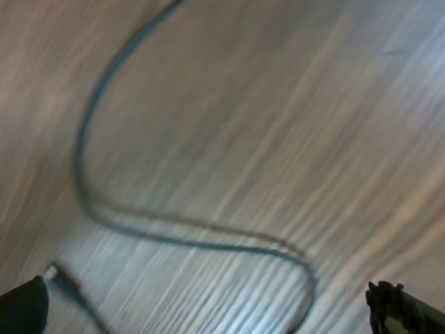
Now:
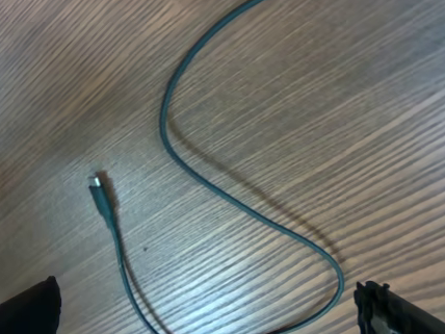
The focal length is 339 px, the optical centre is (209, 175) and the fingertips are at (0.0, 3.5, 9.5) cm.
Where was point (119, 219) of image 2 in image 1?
[87, 298]
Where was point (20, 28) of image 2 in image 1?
out of view
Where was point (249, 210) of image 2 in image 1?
[197, 243]
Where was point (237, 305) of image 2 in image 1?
out of view
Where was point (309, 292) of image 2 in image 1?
[289, 295]
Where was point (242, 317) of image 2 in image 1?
out of view
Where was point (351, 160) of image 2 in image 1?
[263, 162]
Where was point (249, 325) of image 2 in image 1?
out of view
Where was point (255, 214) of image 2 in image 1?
[205, 245]
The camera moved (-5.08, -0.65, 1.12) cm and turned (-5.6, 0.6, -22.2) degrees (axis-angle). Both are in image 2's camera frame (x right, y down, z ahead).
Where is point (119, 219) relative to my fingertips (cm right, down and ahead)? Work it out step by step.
In image 1: (87, 298)
Lens distortion: small
Corrected for the turn = (87, 298) rotated by (5.6, -0.6, 22.2) degrees = (55, 209)
Shift in x = 55 − 119 = -64 px
Pixels from centre = 55 − 209 = -154 px
Depth = (focal length × move right − pixels from centre × move ahead) ÷ shift = (339 × (-5.08) − (-154) × 1.12) ÷ (-64) = (-1722.12 − (-172.48)) ÷ (-64) = -1549.64 ÷ (-64) = 24.2 cm
Right of the camera = (x − centre x) × depth ÷ focal length = (119 − 209) × 24.2 ÷ 339 = -6.4 cm
Down from the camera = (y − centre y) × depth ÷ focal length = (219 − 175) × 24.2 ÷ 339 = 3.1 cm
From the fingertips = (right, down, depth) − fingertips = (-6.4, 3.1, 24.2) − (0.0, 3.5, 9.5) = (-6.4, -0.4, 14.7) cm
Is that point where the fingertips would close? no
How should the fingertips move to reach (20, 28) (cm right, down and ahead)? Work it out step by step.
In image 1: out of view, so can't triangulate
Estimated depth ≈ 20.5 cm
Right of the camera ≈ -11.6 cm
Down from the camera ≈ -9.0 cm
From the fingertips = (right, down, depth) − fingertips = (-11.6, -9.0, 20.5) − (0.0, 3.5, 9.5) = (-11.6, -12.5, 11.0) cm
Is that point where the fingertips would close? no
